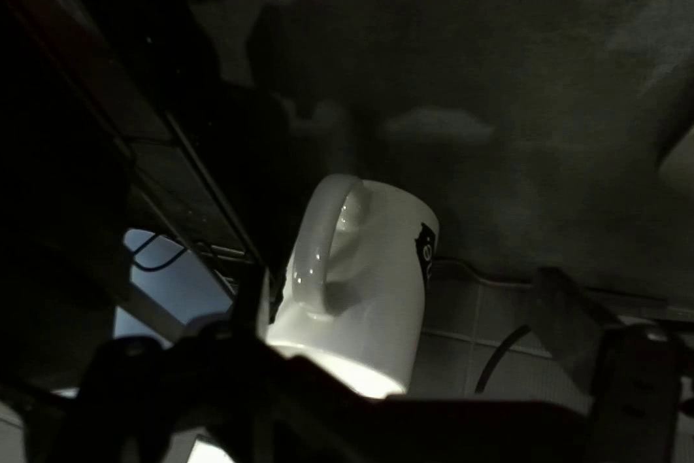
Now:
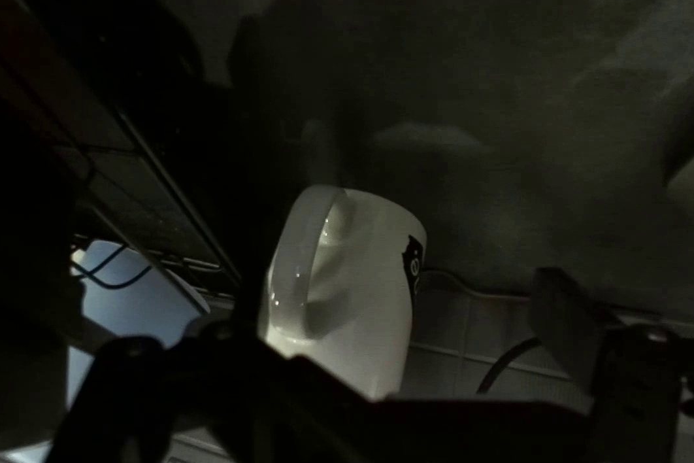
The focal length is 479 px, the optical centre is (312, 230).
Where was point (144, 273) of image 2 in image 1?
[175, 259]
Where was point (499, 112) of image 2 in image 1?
[502, 104]
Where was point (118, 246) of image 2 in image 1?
[151, 234]
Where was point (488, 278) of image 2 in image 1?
[498, 266]
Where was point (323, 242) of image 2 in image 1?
[341, 228]
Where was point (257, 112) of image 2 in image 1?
[280, 108]
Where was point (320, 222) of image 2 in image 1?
[337, 209]
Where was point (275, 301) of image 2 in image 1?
[298, 278]
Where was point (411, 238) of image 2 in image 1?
[423, 225]
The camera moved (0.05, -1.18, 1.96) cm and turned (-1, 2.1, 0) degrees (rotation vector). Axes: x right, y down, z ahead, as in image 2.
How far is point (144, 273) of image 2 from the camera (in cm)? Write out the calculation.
Match in image 1: (175, 259)
Lens distortion: small
Corrected for the turn = (175, 259) rotated by (1, -2.1, 0) degrees = (156, 251)
Shift in y = 251 − 273 = -22 px
Pixels from centre = 251 − 230 = 21 px
Depth = (focal length × move down − pixels from centre × move ahead) ÷ shift = (479 × (-1.18) − 21 × 1.96) ÷ (-22) = (-565.22 − 41.16) ÷ (-22) = -606.38 ÷ (-22) = 27.6 cm
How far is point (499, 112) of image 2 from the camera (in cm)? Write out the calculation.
Match in image 1: (502, 104)
Lens distortion: small
Corrected for the turn = (502, 104) rotated by (1, -2.1, 0) degrees = (483, 97)
Shift in x = 483 − 499 = -16 px
Pixels from centre = 483 − 312 = 171 px
Depth = (focal length × move right − pixels from centre × move ahead) ÷ shift = (479 × 0.05 − 171 × 1.96) ÷ (-16) = (23.95 − 335.16) ÷ (-16) = -311.21 ÷ (-16) = 19.5 cm
